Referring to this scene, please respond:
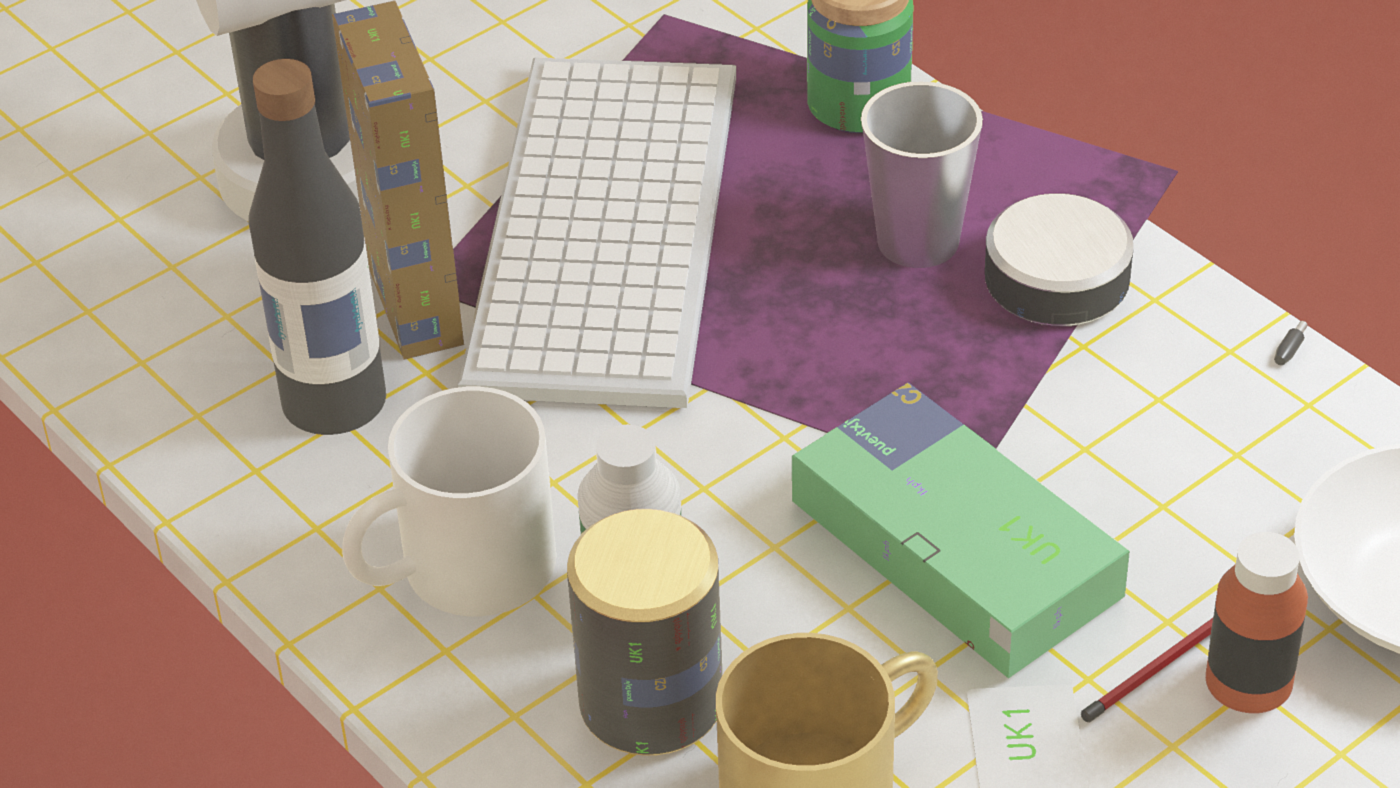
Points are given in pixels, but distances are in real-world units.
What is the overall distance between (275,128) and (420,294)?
0.581ft

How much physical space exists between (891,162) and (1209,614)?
0.325 meters

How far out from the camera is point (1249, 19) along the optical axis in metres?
3.346

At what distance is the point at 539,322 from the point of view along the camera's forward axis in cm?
169.4

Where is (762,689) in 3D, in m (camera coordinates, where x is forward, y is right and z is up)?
(1.457, 0.031, -0.146)

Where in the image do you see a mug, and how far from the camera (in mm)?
[469, 531], 1512 mm

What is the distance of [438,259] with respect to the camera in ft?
5.440

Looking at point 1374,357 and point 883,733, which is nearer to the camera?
point 883,733

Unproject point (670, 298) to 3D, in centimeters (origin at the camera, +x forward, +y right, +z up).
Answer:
(170.5, -1.7, 5.5)

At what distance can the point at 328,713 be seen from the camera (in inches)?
60.00

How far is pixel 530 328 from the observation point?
66.55 inches

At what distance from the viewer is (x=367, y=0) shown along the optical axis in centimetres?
195.3

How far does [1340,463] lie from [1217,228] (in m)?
1.549

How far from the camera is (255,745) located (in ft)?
8.617

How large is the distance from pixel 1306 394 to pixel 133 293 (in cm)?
68.7

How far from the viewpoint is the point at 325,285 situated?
1583mm

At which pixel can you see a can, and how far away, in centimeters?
[1058,260], 169.2 centimeters

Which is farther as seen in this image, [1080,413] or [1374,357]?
[1374,357]
